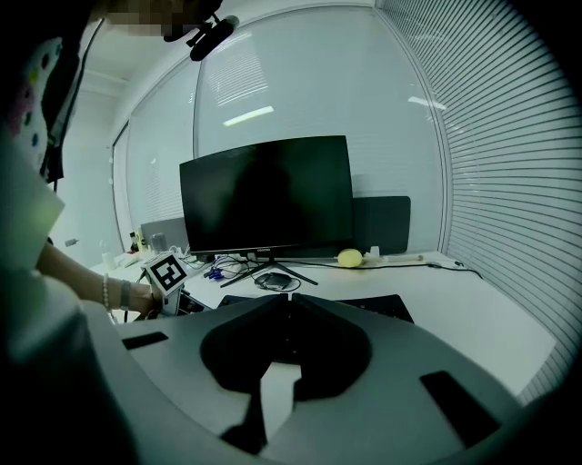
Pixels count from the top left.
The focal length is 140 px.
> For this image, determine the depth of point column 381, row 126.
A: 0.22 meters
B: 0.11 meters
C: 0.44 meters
C
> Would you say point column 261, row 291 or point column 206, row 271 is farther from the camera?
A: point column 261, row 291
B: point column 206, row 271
B
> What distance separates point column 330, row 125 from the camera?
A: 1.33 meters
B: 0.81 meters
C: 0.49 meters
C
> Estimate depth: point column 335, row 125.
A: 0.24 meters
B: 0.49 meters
B
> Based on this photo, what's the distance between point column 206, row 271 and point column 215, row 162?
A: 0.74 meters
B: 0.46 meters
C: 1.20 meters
B
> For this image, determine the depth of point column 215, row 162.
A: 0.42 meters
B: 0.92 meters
A
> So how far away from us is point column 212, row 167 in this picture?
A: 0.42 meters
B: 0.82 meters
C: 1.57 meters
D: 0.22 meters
A
